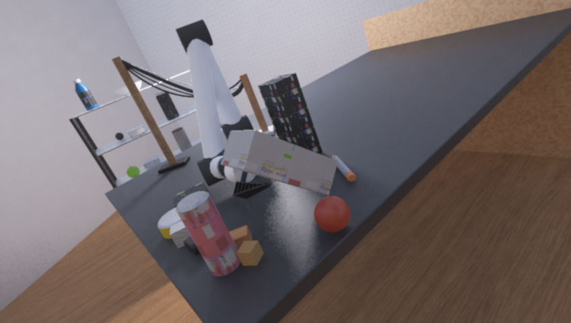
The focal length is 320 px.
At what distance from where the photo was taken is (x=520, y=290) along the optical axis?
1009mm

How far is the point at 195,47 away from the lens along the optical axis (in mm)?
808

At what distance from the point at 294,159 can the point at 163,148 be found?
2.557 ft

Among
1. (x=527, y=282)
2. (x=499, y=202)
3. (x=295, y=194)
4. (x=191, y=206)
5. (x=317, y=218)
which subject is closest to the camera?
(x=191, y=206)

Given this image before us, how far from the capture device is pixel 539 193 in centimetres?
134.7

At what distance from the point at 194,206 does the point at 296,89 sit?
0.400 m

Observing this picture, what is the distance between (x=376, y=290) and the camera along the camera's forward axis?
119.9cm

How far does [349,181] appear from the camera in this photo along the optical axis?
624 millimetres

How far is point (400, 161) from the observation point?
63.0 cm

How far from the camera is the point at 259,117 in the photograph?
1091mm

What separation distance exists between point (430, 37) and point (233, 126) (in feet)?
4.412

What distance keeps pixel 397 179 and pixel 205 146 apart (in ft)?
1.464

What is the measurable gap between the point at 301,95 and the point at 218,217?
386mm

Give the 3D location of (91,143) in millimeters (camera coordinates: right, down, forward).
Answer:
(-992, -91, 1624)

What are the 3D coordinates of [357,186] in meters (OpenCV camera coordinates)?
(0.138, 0.047, 0.604)

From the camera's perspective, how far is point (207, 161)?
75.3 cm

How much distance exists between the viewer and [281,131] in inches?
30.71

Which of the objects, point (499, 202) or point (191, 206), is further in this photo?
point (499, 202)

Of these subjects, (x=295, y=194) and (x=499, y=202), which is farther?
(x=499, y=202)

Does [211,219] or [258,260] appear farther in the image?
[258,260]

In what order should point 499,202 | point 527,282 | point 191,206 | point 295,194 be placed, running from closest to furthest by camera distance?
point 191,206
point 295,194
point 527,282
point 499,202

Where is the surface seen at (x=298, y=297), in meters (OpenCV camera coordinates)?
(0.018, 0.189, 0.439)

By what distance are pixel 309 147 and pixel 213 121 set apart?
0.244 m
